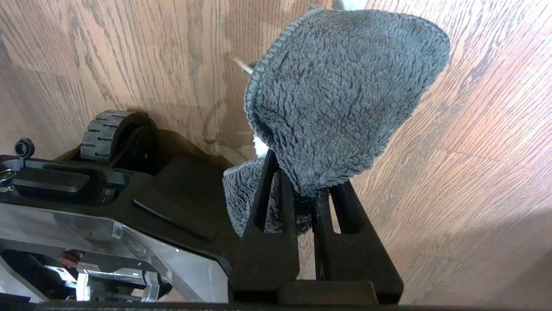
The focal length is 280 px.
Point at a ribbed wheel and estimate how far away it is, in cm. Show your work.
Pixel: (114, 121)
Opposite edges: (81, 157), (133, 112)
Size in pixels = sqrt((133 - 81)**2 + (157 - 112)**2) = 69 px
True size ~ 9.7 cm
Distance = focal length * true size / size in pixels = 280 * 9.7 / 69 = 39.4 cm
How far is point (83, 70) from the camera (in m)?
0.446
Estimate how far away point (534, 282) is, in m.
0.615
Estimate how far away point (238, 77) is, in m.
0.412
